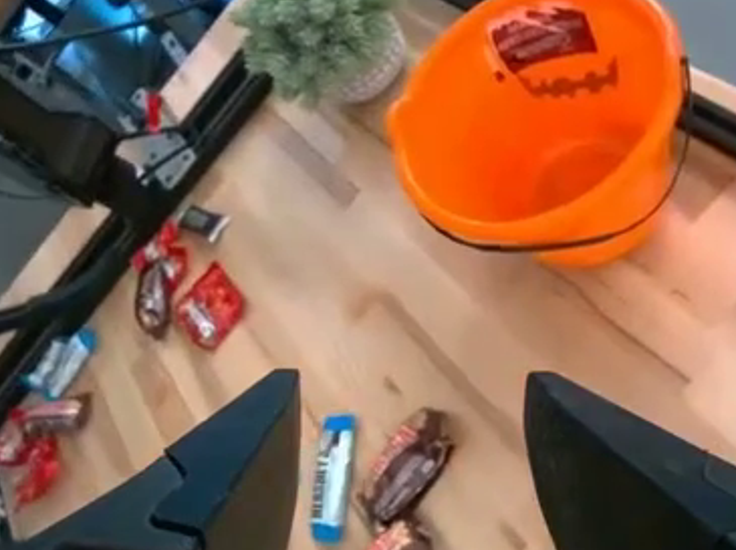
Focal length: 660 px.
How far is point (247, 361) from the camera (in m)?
0.61
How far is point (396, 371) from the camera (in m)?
0.52
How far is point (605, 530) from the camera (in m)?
0.08
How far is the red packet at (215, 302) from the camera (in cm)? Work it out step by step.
Actual size ≈ 7.1 cm
Endpoints: (188, 335), (232, 283)
Apparent size = √((232 - 188)² + (335 - 283)²) = 68 px
Distance from the camera = focal length × actual size / apparent size = 660 × 7.1 / 68 = 68.9 cm
